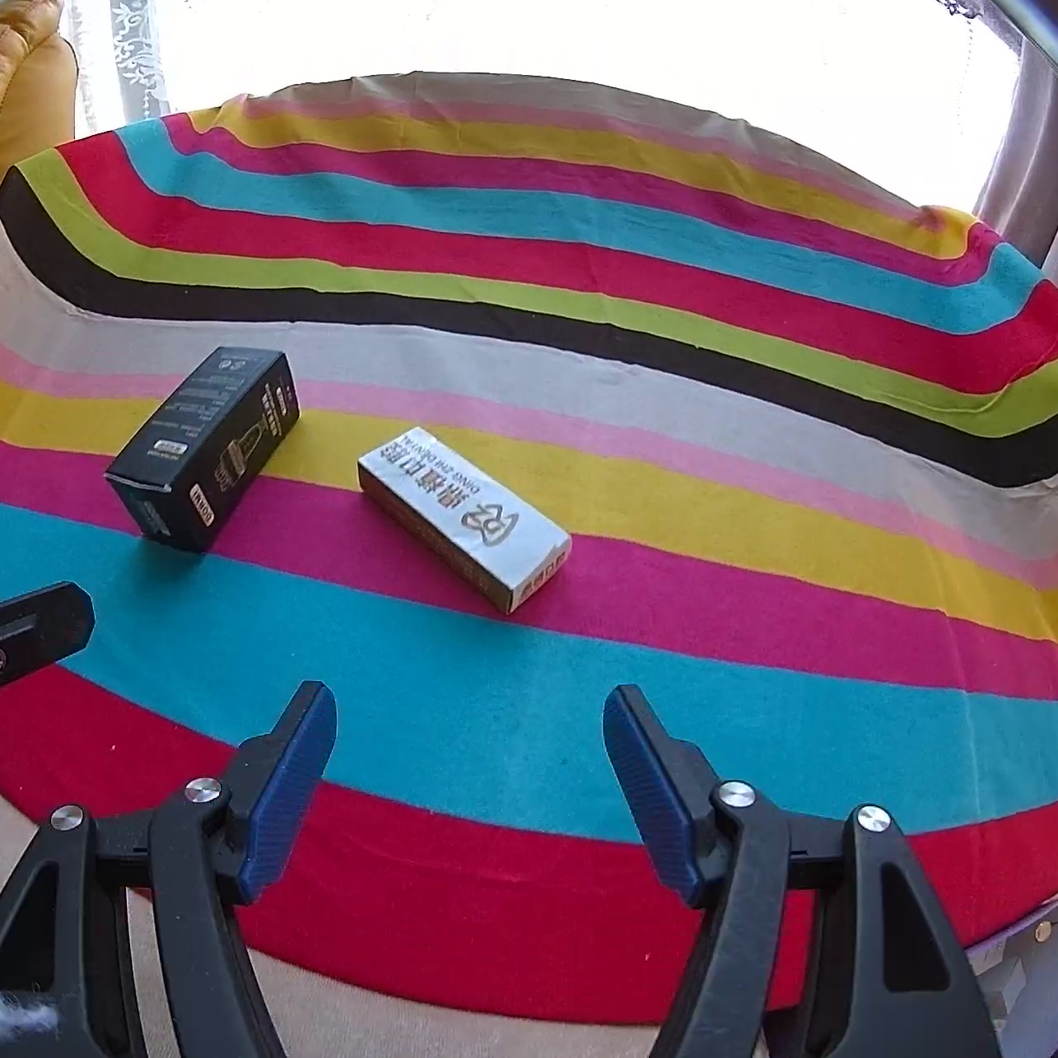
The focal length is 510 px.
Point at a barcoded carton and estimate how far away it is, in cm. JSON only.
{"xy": [473, 520], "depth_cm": 16.9}
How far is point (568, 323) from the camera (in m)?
0.28
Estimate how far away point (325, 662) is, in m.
0.16
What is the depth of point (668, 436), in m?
0.22
